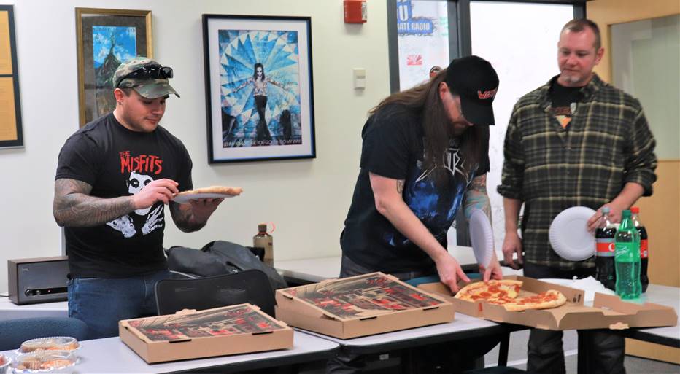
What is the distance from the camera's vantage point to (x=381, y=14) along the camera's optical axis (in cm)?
462

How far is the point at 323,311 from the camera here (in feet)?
7.57

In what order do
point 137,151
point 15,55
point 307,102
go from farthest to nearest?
point 307,102 → point 15,55 → point 137,151

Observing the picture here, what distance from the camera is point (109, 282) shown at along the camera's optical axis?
9.47 ft

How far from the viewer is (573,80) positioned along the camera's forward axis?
3238 millimetres

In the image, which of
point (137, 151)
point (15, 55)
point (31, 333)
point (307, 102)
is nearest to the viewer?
point (31, 333)

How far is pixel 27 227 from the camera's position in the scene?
379cm

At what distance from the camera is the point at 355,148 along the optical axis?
4594 millimetres

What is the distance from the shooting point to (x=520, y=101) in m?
3.38

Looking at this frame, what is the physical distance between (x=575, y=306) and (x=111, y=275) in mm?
1602

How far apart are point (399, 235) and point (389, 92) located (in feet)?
6.67

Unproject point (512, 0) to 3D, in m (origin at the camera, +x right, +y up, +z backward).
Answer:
(1.09, 1.18, -5.09)

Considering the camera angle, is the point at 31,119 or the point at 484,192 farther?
the point at 31,119

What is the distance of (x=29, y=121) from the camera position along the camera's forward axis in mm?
3781

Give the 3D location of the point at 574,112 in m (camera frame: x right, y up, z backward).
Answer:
(0.95, 0.30, -3.26)

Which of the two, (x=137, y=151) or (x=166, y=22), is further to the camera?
(x=166, y=22)

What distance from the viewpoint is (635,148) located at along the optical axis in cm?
321

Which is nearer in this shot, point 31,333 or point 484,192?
point 31,333

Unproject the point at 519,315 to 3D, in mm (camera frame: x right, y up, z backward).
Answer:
(526, -376, -2354)

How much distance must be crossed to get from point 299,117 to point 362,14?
706mm

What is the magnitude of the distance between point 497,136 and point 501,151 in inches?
4.8

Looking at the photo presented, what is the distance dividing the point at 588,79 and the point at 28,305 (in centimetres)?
253

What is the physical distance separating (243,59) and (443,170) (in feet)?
5.96
